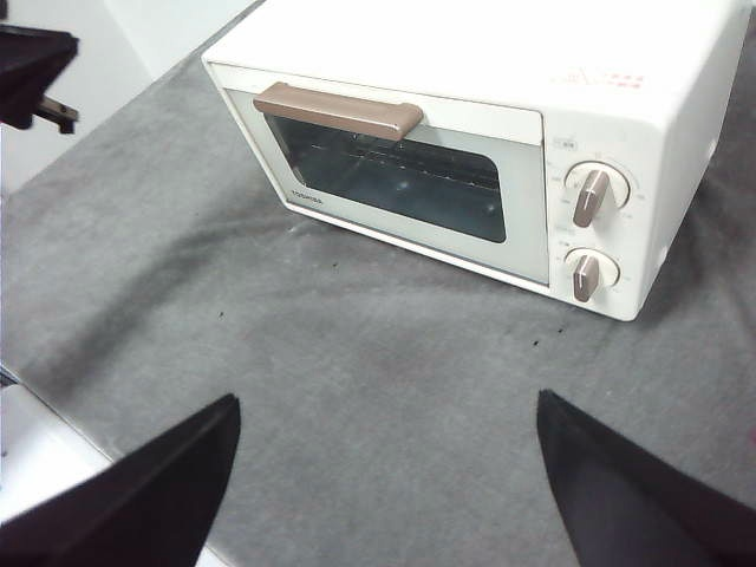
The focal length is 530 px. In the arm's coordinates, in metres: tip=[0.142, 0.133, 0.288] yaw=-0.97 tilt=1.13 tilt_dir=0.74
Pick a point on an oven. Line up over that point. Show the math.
Oven: at (473, 106)
Where the gripper would land: below the picture
Offset right in the picture ≈ 0.033 m
Offset up in the picture ≈ 0.230 m
Picture right, in the arm's axes = (cos(yaw), sin(yaw)) = (cos(-0.97), sin(-0.97)) = (0.565, -0.825)
Picture up, in the arm's axes = (-sin(yaw), cos(yaw)) = (0.825, 0.565)
Move = offset right · picture right + offset up · picture up = 0.033 · (0.565, -0.825) + 0.230 · (0.825, 0.565) = (0.208, 0.103) m
Goal = tip + move = (0.142, 0.133) + (0.208, 0.103) = (0.350, 0.236) m
Distance to move = √(0.208² + 0.103²) = 0.232 m
Lined up already (within 0.02 m)? 0.232 ≥ 0.02, so no
